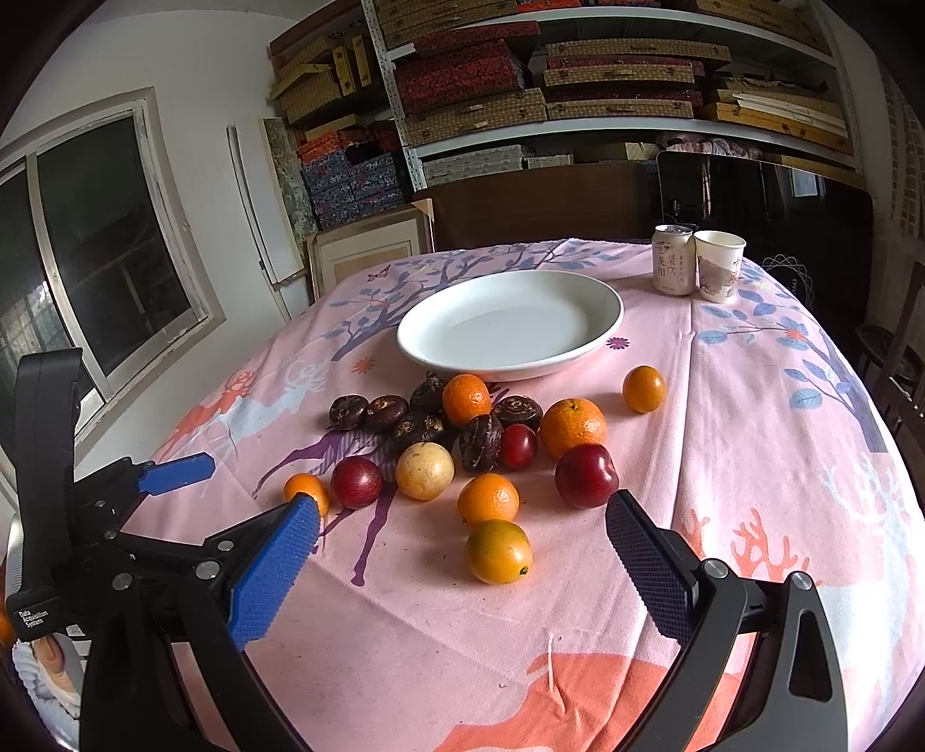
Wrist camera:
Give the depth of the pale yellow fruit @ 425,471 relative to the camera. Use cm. 24
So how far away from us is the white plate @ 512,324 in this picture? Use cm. 42
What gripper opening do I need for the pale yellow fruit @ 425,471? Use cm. 4
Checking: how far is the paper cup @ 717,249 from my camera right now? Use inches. 13
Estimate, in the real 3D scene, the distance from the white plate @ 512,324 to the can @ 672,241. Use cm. 24
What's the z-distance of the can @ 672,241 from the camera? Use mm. 371
